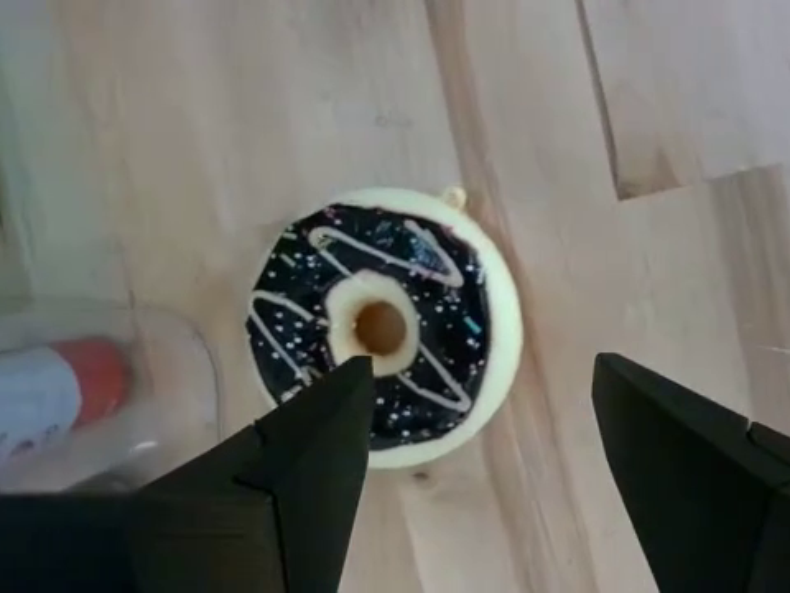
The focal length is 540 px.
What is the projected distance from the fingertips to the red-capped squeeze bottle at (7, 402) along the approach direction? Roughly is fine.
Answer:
4 cm or so.
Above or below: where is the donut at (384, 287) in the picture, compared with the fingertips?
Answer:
In the picture, the donut at (384, 287) is above the fingertips.
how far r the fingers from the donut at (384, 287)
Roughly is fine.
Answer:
Around 5 cm to the donut at (384, 287).
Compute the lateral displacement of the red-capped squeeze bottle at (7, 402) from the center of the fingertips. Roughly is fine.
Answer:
Estimate: 14 cm left.
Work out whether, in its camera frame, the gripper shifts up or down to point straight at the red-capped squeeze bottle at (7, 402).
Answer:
Down, in its own frame.
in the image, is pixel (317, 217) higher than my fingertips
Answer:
Yes.
